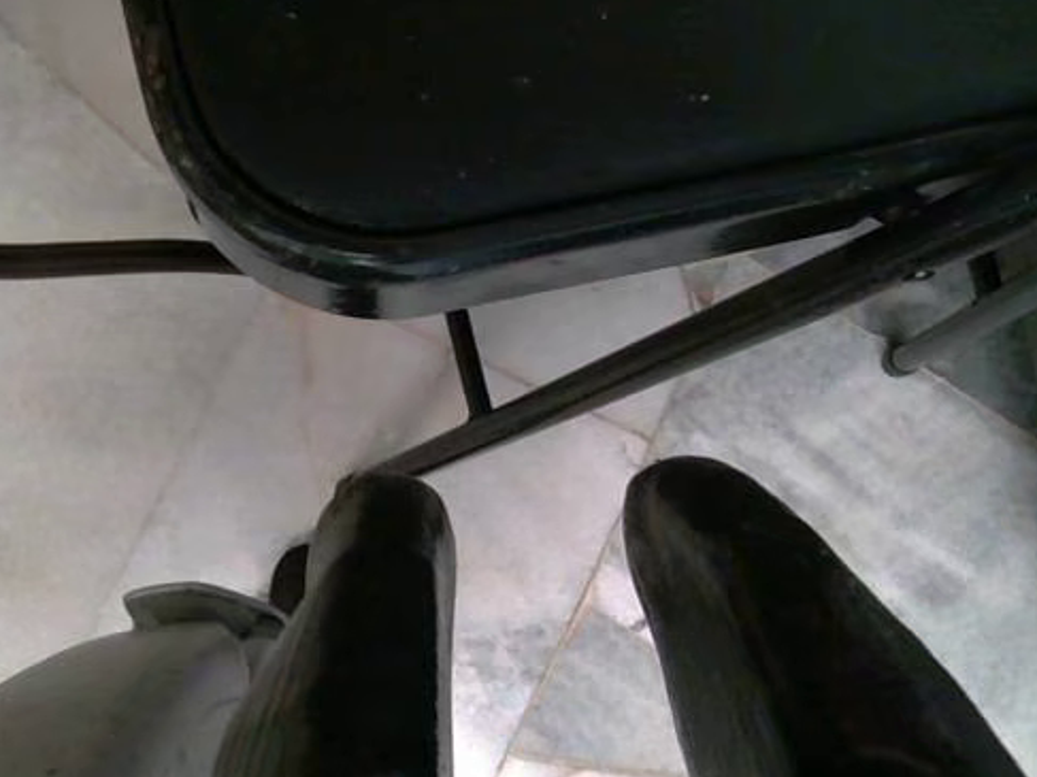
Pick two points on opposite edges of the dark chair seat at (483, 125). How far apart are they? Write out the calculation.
Physical span: about 21.8 cm
Opposite edges: (156, 125), (997, 125)
Apparent span = 997 - 156 = 841 px
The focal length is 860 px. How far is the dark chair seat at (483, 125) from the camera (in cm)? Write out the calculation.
Distance from the camera = focal length * physical span / apparent span = 860 * 21.8 / 841 = 22.3 cm
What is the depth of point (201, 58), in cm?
21.8
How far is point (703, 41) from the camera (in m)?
0.219
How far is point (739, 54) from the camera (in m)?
0.219
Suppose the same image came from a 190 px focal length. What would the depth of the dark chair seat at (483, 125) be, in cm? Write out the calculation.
Distance from the camera = focal length * physical span / apparent span = 190 * 21.8 / 841 = 4.9 cm
